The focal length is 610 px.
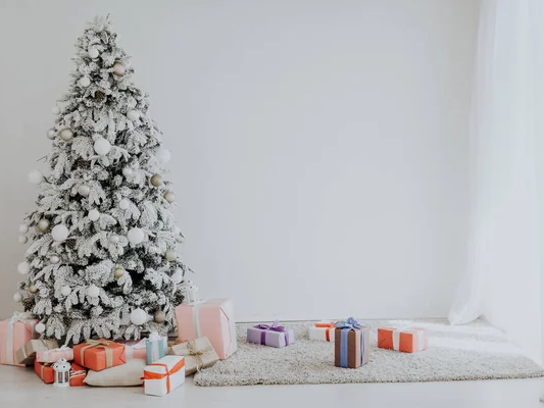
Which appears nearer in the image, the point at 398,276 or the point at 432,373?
the point at 432,373

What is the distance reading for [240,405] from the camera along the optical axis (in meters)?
2.46

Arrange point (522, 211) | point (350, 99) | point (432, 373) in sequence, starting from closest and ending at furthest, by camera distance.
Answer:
point (432, 373), point (522, 211), point (350, 99)

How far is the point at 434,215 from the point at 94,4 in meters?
2.68

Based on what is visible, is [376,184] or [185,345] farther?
[376,184]

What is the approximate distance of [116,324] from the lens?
3137 mm

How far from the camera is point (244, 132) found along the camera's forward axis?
408cm

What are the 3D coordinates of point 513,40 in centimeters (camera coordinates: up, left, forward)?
(91, -134, 335)

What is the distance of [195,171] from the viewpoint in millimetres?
4082

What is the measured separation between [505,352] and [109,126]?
2.37 m

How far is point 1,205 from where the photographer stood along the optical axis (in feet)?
13.2

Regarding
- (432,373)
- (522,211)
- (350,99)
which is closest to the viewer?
(432,373)

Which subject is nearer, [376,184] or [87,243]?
[87,243]

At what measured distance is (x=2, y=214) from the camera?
4033mm

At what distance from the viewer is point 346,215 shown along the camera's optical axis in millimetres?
4090

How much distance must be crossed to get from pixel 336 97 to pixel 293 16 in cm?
61

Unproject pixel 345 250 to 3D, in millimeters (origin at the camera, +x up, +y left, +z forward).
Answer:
(-313, -495, 4090)

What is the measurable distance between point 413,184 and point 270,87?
3.82 feet

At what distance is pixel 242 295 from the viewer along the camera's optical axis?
161 inches

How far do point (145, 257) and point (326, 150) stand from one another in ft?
4.75

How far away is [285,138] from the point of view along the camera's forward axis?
161 inches

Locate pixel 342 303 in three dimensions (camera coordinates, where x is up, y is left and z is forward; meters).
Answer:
(-0.67, -0.47, 4.09)

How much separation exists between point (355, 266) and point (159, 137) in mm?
1591
